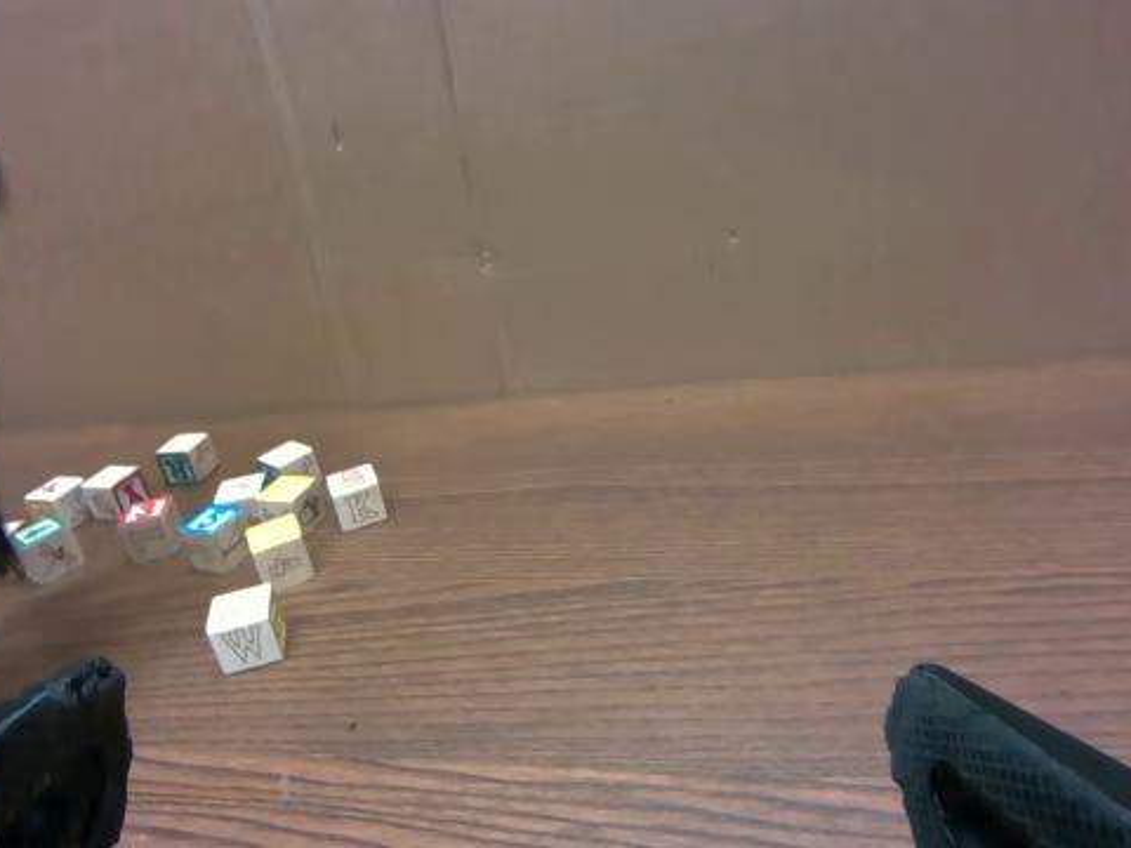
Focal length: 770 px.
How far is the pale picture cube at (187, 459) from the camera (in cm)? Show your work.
Actual size ≈ 4.3 cm
Opposite edges: (159, 459), (217, 459)
Apparent size = 217 - 159 = 58 px
Depth = focal length · actual size / apparent size = 770 · 4.3 / 58 = 57.1 cm
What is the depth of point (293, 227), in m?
0.636
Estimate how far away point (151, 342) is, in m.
0.717
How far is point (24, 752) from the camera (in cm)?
7.5
